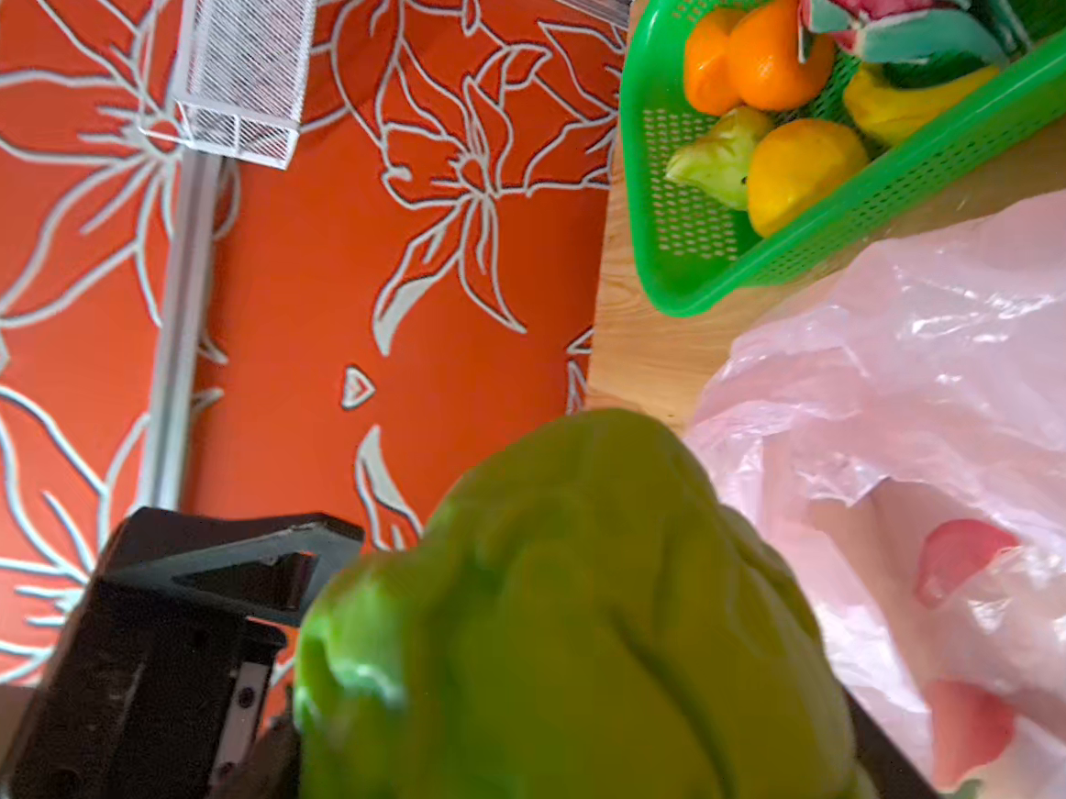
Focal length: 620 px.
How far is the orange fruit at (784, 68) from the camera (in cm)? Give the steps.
Actual span ≈ 7.2 cm
Edge pixels: (743, 17), (810, 99)
Span in the image = √((810 − 743)² + (99 − 17)²) = 106 px
Distance = focal length × actual span ÷ span in the image = 620 × 7.2 ÷ 106 = 42.1 cm
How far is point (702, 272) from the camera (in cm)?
47.0
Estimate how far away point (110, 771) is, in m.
0.160
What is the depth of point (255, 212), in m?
0.610
